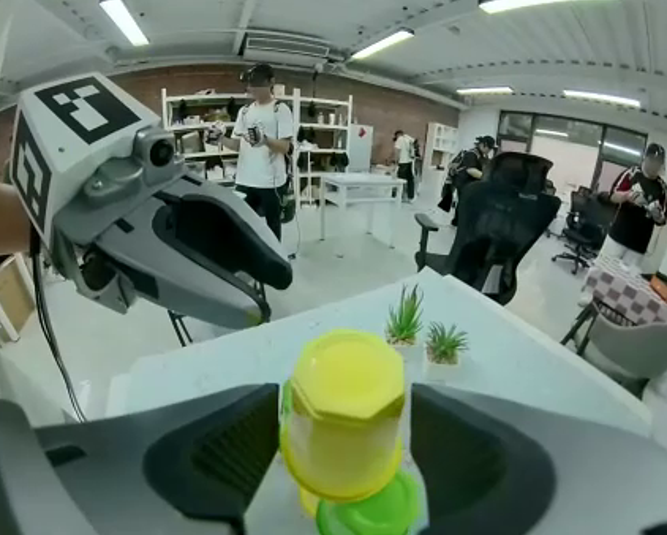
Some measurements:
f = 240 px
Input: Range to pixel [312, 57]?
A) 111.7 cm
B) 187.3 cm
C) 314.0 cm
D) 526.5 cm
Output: C
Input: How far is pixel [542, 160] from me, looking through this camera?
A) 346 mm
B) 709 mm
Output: B
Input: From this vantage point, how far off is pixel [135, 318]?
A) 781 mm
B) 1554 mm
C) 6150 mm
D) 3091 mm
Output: B
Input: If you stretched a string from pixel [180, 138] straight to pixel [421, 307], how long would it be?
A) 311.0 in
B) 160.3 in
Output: B
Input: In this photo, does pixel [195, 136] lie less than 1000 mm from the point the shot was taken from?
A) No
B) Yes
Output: A
